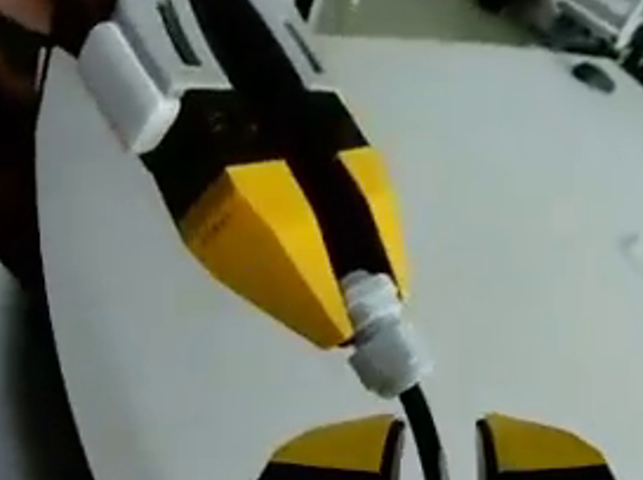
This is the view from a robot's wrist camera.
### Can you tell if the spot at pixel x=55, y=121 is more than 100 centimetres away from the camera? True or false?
False.

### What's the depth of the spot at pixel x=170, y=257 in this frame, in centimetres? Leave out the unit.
36.7

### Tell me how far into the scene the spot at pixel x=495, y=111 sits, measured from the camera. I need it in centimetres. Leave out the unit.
64.7

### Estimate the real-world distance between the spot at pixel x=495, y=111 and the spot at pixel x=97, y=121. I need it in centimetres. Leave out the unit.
51.1

